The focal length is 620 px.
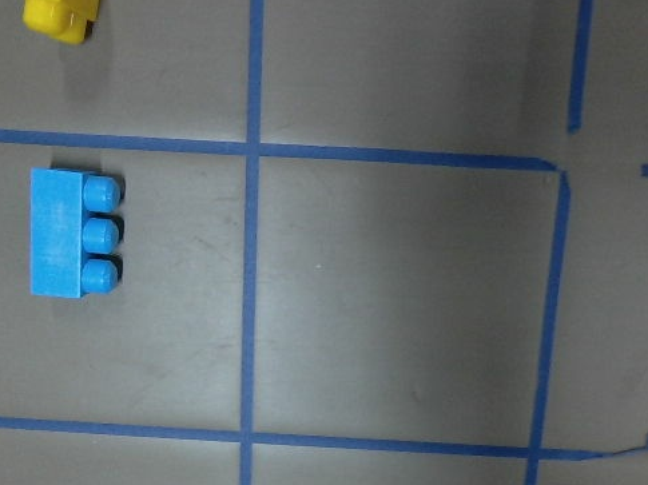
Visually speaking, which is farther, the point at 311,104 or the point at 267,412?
the point at 267,412

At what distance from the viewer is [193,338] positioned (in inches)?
19.86

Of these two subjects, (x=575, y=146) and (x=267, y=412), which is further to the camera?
(x=267, y=412)

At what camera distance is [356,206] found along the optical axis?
1.595 feet

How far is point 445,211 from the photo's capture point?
48.6 cm

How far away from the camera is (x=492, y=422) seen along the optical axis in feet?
1.678

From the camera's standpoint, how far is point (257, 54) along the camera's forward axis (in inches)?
18.51

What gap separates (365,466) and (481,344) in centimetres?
14.4

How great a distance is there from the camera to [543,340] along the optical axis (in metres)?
0.500

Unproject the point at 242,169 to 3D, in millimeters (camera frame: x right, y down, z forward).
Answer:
(-63, -57, 483)

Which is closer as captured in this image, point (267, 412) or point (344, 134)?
point (344, 134)

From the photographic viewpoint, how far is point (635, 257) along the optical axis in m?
0.489

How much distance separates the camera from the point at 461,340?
501 millimetres

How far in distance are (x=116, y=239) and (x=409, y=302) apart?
0.236 m

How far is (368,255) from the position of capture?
49.2 centimetres

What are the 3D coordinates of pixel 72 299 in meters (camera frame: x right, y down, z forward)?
(-0.205, 0.047, 0.501)

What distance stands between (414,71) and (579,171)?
148 mm

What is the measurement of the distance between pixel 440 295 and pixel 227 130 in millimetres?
212

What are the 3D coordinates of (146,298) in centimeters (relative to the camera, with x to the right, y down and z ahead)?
(-14.4, 4.6, 50.0)

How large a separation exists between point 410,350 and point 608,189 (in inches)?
7.82

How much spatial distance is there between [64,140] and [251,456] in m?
0.298
